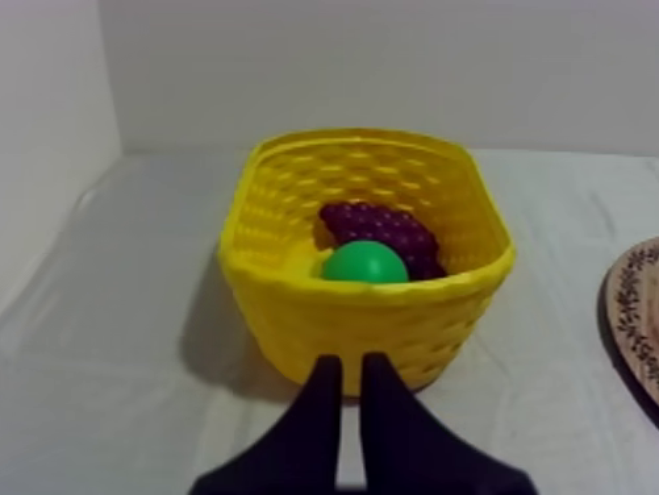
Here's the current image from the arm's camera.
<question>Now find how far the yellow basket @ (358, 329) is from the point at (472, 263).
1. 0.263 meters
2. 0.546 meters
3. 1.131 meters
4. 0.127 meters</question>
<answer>4.</answer>
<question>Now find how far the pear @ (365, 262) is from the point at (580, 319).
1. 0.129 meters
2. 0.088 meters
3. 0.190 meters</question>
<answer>3.</answer>
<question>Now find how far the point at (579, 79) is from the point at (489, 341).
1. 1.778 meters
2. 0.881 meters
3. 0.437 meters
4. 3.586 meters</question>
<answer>3.</answer>
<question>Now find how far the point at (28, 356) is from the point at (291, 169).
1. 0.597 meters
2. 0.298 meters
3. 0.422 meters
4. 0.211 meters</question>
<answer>2.</answer>
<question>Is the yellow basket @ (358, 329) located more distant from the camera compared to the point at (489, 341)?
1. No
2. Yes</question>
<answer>1.</answer>
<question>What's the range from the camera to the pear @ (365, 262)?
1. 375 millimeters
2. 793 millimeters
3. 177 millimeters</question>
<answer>1.</answer>
